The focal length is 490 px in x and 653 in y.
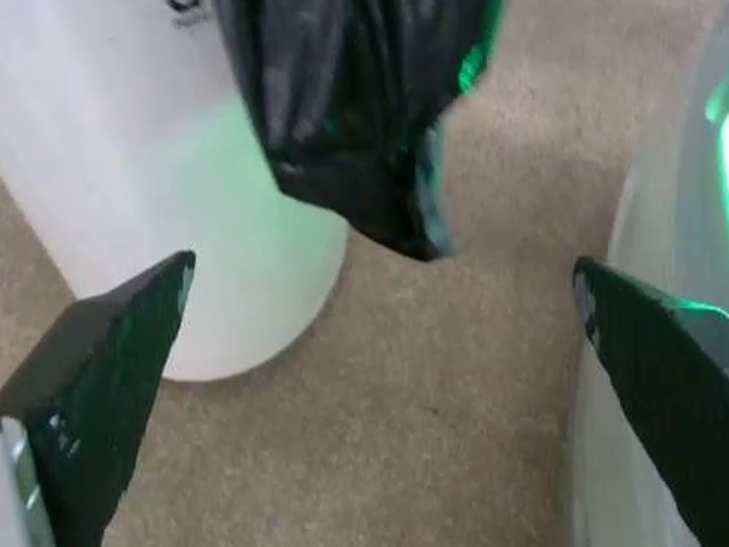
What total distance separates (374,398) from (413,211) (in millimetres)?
207

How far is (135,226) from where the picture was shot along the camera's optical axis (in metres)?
0.21

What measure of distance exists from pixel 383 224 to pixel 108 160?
4.66 inches

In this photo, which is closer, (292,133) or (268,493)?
(292,133)

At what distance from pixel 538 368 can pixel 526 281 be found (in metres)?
0.06

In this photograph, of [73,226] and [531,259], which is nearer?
[73,226]

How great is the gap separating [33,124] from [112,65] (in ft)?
0.14

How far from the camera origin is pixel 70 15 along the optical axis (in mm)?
151

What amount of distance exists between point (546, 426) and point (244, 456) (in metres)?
0.20

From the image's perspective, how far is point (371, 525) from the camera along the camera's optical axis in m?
0.29

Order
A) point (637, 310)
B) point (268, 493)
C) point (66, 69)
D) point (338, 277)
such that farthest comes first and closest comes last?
point (338, 277) > point (268, 493) > point (66, 69) > point (637, 310)

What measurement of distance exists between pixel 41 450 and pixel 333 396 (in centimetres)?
26.7

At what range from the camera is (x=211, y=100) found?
0.18 m

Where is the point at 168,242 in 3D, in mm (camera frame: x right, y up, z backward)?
(-90, 10, -218)

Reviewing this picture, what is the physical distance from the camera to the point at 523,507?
0.30 m

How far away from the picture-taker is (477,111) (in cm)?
48.6

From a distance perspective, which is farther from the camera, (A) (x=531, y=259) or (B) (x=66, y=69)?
(A) (x=531, y=259)

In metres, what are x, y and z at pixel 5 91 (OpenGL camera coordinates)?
(-0.132, 0.050, -0.170)

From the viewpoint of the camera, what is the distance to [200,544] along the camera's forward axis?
28.2 centimetres

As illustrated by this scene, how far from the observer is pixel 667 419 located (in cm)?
9.4

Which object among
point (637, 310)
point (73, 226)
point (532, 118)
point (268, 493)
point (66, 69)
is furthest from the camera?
point (532, 118)

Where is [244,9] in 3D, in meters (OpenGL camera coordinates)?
(-0.030, 0.049, -0.118)

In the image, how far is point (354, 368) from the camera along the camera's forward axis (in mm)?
342
